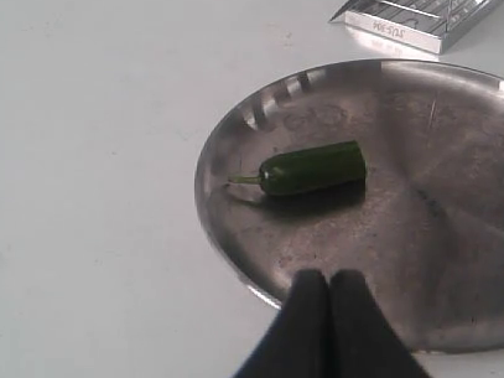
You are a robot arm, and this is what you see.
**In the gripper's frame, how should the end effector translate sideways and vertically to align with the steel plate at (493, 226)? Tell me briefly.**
Shift 9.6 centimetres to the right and 8.9 centimetres down.

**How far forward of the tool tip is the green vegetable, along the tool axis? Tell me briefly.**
The green vegetable: 23.1 centimetres.

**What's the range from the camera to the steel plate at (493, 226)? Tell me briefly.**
34.6 centimetres.

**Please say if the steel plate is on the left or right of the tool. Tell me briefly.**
Easy: right.

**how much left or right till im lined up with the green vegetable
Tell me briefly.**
It comes to 0.3 centimetres to the left.

